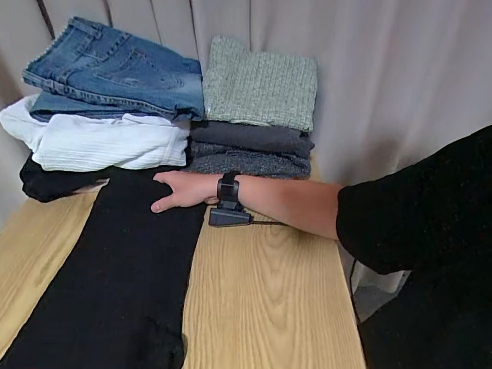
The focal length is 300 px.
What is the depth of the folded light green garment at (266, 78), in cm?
61.9
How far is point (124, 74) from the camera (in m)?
0.547
